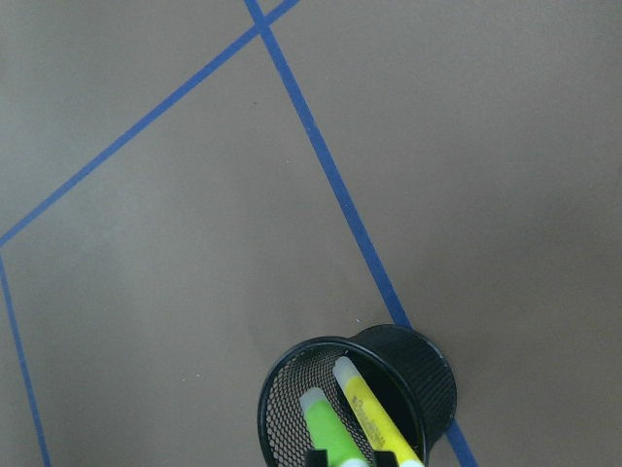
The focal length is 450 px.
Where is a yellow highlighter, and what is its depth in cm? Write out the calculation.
Location: (383, 435)
Opposite edges: (361, 425), (384, 410)
Span in pixels = √((384 − 361)² + (425 − 410)²) = 27 px
Real span ≈ 1.2 cm
Depth = focal length × real span ÷ span in pixels = 450 × 1.2 ÷ 27 = 20.0 cm
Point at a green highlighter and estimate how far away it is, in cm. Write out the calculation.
Location: (331, 437)
Opposite edges: (313, 444), (343, 425)
Span in pixels = √((343 − 313)² + (444 − 425)²) = 36 px
Real span ≈ 1.4 cm
Depth = focal length × real span ÷ span in pixels = 450 × 1.4 ÷ 36 = 17.5 cm
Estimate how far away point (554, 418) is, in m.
0.261
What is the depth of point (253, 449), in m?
0.347
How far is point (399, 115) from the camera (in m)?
0.315
